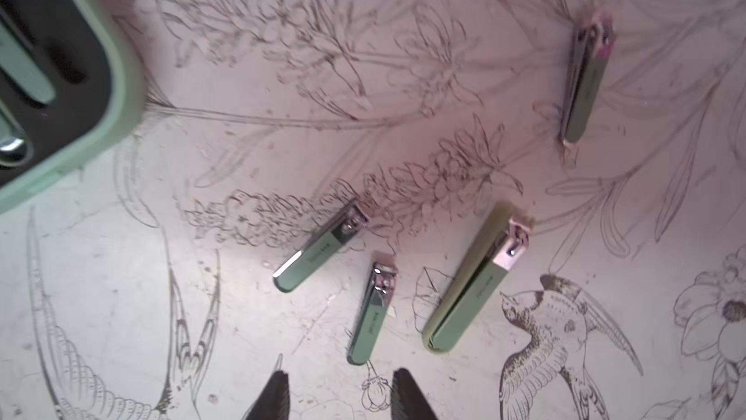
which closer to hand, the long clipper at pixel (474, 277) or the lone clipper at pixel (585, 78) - The long clipper
